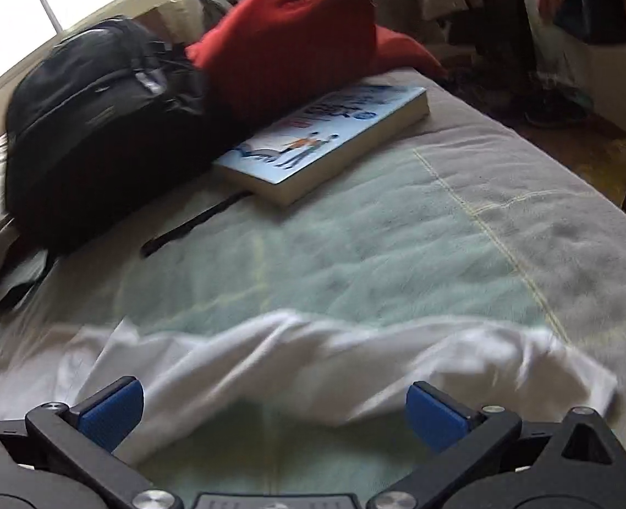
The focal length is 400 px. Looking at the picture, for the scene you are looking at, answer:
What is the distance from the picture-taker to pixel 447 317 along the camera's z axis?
9.63 inches

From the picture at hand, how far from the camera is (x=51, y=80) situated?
0.522 metres

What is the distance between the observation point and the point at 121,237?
1.691 feet

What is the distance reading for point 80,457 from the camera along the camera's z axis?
0.059m

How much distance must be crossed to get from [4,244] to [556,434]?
2.535 feet

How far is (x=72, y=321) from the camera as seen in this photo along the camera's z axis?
1.268 feet

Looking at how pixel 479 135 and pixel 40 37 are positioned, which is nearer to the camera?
pixel 479 135

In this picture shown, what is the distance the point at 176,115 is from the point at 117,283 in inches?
8.65

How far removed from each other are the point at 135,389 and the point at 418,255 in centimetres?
24.1

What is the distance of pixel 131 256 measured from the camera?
0.463 metres

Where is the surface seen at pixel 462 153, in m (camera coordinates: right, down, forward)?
(0.163, -0.110, 0.415)

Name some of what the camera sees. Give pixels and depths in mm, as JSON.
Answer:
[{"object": "book", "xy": [334, 135], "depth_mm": 481}, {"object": "bedspread", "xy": [400, 240], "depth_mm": 332}, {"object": "red cushion", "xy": [296, 42], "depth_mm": 612}, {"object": "black backpack", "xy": [109, 119], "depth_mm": 442}]

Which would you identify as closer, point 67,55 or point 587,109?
point 67,55

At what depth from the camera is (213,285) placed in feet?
1.186

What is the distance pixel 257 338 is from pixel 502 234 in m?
0.202

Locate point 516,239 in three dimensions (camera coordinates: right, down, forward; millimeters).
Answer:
(157, -14, 288)

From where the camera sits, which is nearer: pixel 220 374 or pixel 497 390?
pixel 497 390

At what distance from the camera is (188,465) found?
217 millimetres
